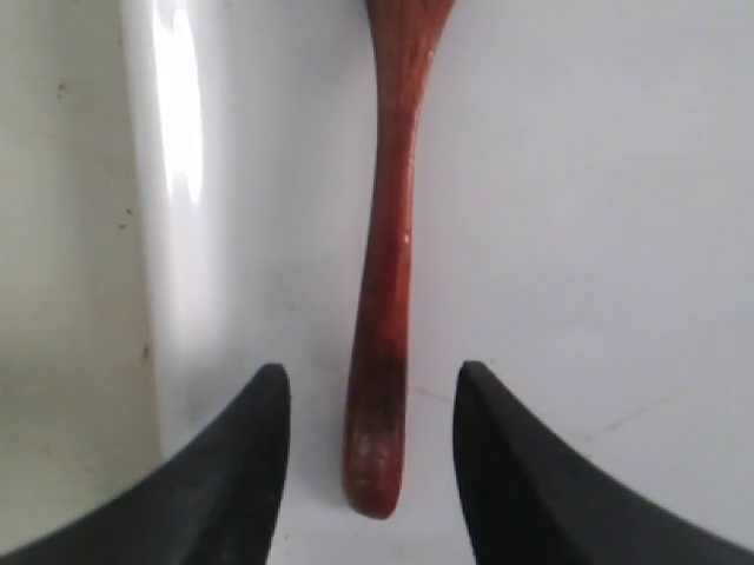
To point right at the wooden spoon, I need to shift 1 cm to the right and 7 cm up.
